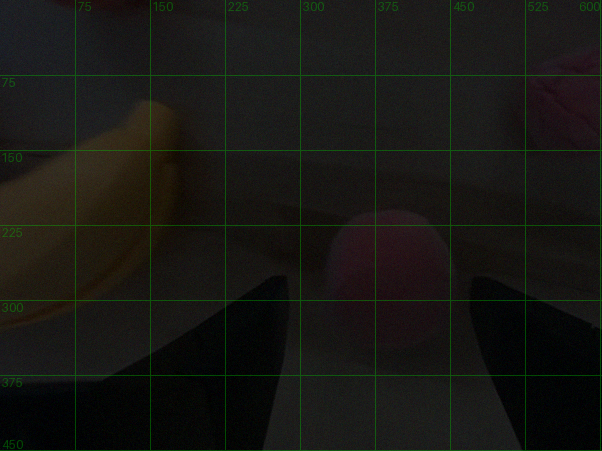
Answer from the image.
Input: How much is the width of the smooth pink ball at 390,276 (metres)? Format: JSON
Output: {"estimate_m": 0.031}
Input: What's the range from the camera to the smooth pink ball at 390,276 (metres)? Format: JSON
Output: {"estimate_m": 0.093}
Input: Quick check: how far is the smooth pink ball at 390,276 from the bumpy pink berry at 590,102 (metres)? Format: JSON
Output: {"estimate_m": 0.054}
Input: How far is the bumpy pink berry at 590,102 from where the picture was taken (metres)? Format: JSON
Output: {"estimate_m": 0.081}
